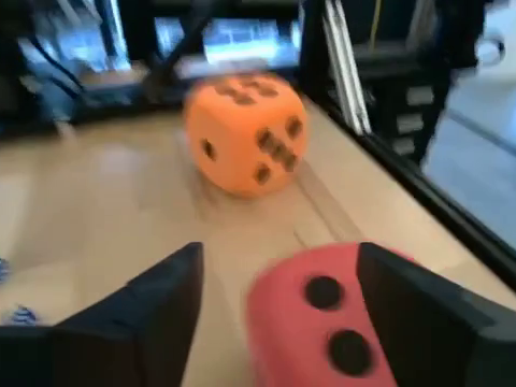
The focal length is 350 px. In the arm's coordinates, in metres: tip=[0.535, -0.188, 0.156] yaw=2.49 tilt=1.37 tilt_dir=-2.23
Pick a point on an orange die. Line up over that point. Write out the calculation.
Orange die: at (245, 113)
Spot straight below the gripper: (270, 330)
Error right in the image ~ -0.010 m
Error up in the image ~ 0.173 m
Image right, in the arm's axes = (cos(yaw), sin(yaw)) = (cos(2.49), sin(2.49)) = (-0.795, 0.606)
Image up, in the arm's axes = (-sin(yaw), cos(yaw)) = (-0.606, -0.795)
Move = error right * image right + error up * image up = -0.010 * (-0.795, 0.606) + 0.173 * (-0.606, -0.795) = (-0.097, -0.144) m
Goal = tip + move = (0.535, -0.188) + (-0.097, -0.144) = (0.438, -0.332) m
Length of the move = sqrt((-0.097)**2 + (-0.144)**2) = 0.174 m
Lined up already (within 0.02 m)? 0.174 >= 0.02, so no
